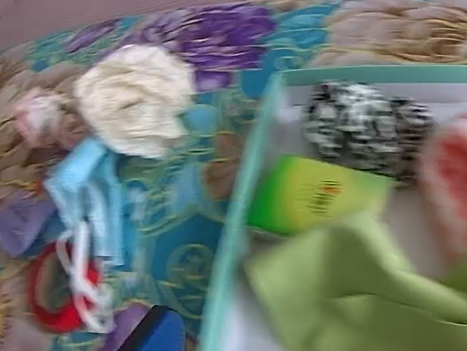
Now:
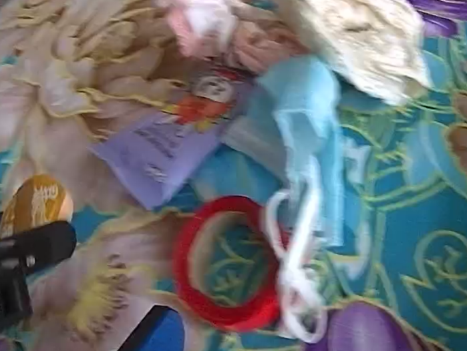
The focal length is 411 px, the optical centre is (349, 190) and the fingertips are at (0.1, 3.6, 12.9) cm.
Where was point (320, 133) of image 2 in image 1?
[74, 192]
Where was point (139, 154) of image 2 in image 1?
[9, 222]
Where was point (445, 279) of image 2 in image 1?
[188, 280]
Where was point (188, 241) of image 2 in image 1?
[35, 275]
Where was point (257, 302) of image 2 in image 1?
[67, 308]
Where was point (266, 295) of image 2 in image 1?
[71, 302]
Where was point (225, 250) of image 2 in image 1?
[61, 279]
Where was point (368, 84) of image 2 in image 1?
[125, 147]
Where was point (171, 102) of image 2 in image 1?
[34, 181]
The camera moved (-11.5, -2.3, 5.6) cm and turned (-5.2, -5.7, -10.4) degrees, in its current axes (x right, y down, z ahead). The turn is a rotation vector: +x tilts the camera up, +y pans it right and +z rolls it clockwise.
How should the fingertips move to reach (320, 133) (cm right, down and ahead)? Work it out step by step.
In image 1: (74, 192)
Lens distortion: too large to triangulate
Depth by eye ≈ 13.7 cm
Right of the camera = (x - centre x) · depth / focal length = (320 - 349) · 13.7 / 411 = -1.0 cm
Down from the camera = (y - centre y) · depth / focal length = (133 - 190) · 13.7 / 411 = -1.9 cm
From the fingertips = (right, down, depth) - fingertips = (-1.0, -1.9, 13.7) - (0.1, 3.6, 12.9) = (-1.1, -5.5, 0.8) cm
Between the fingers? no
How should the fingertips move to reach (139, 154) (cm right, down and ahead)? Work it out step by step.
In image 1: (9, 222)
Lens distortion: too large to triangulate
Depth by eye ≈ 18.7 cm
Right of the camera ≈ -10.6 cm
Down from the camera ≈ -1.8 cm
From the fingertips = (right, down, depth) - fingertips = (-10.6, -1.8, 18.7) - (0.1, 3.6, 12.9) = (-10.7, -5.4, 5.8) cm
Between the fingers? no
